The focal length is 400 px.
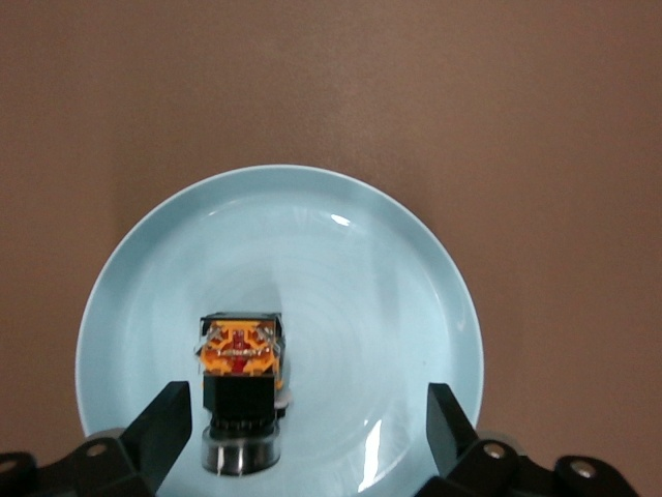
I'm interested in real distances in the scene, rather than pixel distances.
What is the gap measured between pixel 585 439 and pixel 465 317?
94mm

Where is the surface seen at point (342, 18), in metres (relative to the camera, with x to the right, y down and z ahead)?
(0.004, -0.122, 0.206)

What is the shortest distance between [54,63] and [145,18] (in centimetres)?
5.2

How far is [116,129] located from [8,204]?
2.58 inches

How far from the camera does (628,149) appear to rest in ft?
0.680

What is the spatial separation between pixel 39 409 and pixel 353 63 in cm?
23.5

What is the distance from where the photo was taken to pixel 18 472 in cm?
9.5

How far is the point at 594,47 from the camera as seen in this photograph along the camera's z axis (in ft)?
0.683

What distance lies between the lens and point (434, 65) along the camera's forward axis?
20.7 centimetres

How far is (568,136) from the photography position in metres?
0.207

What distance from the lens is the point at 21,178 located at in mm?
201

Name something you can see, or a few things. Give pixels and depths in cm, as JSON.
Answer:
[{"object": "round pale blue plate", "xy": [279, 258], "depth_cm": 19.9}, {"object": "orange switch", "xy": [240, 388], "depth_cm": 16.8}, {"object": "plain brown table", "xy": [332, 84], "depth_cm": 20.5}]

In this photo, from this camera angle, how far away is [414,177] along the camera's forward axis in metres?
0.205

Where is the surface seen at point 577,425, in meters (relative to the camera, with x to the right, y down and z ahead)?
(0.124, 0.088, 0.203)

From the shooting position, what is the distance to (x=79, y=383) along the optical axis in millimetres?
179
